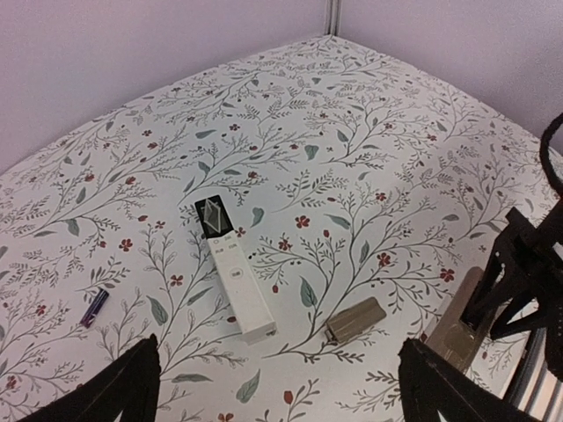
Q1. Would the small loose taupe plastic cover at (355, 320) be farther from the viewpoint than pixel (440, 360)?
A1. Yes

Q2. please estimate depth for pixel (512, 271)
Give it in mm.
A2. 178 millimeters

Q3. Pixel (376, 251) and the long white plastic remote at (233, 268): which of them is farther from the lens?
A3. Pixel (376, 251)

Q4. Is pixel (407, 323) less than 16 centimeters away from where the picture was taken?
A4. No

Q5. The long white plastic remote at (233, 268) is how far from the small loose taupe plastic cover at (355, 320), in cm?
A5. 11.7 centimeters

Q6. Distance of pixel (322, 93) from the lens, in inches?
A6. 20.1 inches

